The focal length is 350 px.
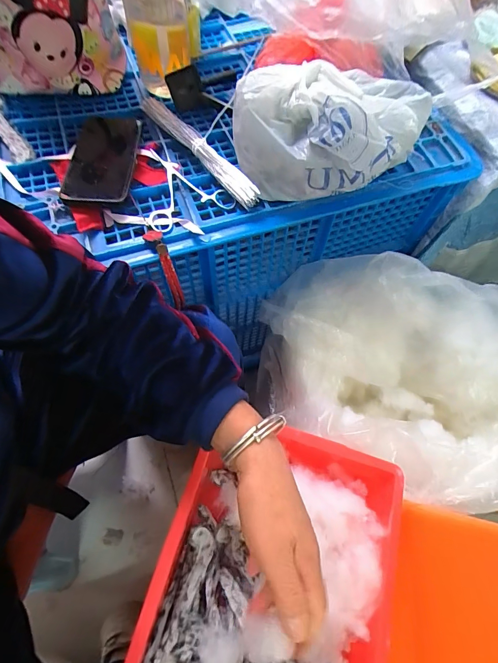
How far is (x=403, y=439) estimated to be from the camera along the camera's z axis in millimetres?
502

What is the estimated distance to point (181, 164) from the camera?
47.8cm

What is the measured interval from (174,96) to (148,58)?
0.059 meters

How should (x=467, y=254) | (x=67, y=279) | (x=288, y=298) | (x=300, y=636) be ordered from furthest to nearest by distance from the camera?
(x=467, y=254)
(x=288, y=298)
(x=67, y=279)
(x=300, y=636)

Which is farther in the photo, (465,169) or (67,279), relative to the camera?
(465,169)

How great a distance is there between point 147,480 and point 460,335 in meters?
0.689

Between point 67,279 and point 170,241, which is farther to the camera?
point 170,241

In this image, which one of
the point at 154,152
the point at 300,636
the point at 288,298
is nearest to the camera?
the point at 300,636

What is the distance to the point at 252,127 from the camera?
418mm

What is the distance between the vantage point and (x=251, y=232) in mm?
441

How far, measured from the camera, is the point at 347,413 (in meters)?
0.554

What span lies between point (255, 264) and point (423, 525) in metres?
0.405

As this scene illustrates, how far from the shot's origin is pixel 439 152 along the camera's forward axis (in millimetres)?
517

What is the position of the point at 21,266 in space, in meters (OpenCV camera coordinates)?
(-0.173, -0.049, 0.266)

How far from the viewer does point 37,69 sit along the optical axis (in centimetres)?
45.8

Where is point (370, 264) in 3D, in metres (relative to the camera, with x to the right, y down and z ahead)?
(0.165, -0.092, 0.476)

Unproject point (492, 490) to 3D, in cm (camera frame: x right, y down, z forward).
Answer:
(30.4, 19.9, 43.8)

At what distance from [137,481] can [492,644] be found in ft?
2.144

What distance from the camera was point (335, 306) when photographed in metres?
0.508

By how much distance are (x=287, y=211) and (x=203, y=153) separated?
0.138 meters

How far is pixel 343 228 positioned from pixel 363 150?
0.140 m

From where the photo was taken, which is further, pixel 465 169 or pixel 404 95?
pixel 465 169

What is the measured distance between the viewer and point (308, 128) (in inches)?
15.40
